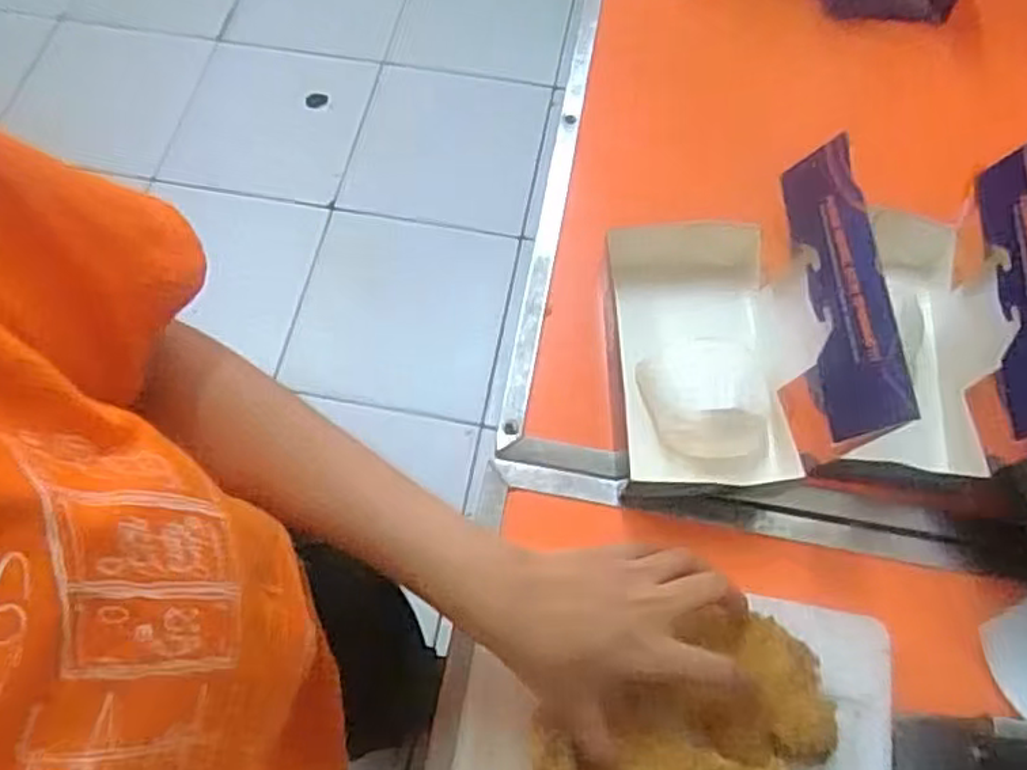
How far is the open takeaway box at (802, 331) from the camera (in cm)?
50.1
